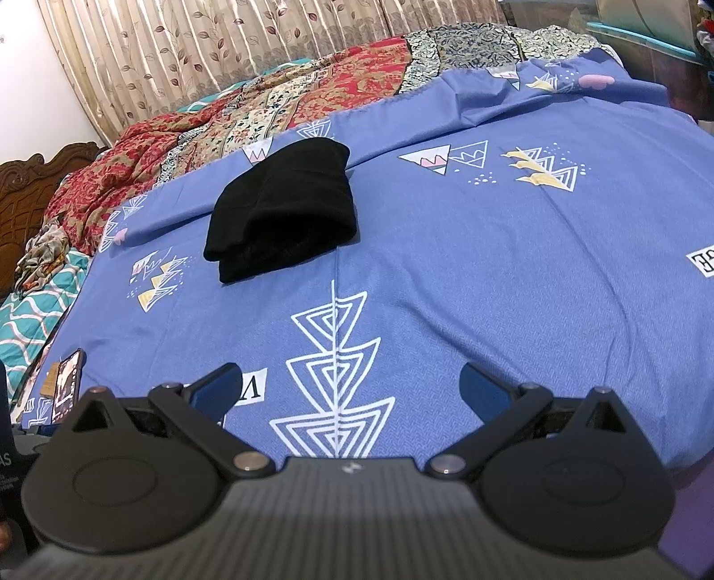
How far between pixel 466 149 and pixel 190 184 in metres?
0.61

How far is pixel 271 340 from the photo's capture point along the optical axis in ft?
1.10

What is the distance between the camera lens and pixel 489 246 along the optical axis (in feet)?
1.03

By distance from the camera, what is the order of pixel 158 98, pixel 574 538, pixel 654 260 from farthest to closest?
pixel 158 98 > pixel 654 260 > pixel 574 538

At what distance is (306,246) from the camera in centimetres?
40.0

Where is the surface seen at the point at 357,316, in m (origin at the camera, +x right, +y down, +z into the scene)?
(-0.002, 0.004, 0.315)

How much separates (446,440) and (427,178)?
358mm

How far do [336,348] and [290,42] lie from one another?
139.9cm

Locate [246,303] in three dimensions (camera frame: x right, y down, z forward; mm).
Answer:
(-131, -10, 392)

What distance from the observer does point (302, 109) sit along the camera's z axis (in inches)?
26.75

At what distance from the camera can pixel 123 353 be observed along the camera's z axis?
0.42 meters

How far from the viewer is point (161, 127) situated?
109.1cm

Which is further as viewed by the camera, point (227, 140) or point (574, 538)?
point (227, 140)

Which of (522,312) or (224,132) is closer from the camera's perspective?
(522,312)

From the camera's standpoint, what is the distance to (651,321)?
19.9 cm

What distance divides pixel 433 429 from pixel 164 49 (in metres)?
1.78

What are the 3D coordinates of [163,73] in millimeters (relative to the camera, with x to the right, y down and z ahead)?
(-918, -1114, 1159)

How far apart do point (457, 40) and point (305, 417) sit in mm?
1012

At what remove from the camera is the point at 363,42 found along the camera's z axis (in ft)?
3.66

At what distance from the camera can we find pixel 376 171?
520 mm

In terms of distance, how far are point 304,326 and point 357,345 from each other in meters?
0.07

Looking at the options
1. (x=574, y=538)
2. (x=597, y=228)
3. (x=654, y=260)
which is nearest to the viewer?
(x=574, y=538)

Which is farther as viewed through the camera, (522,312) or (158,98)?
(158,98)
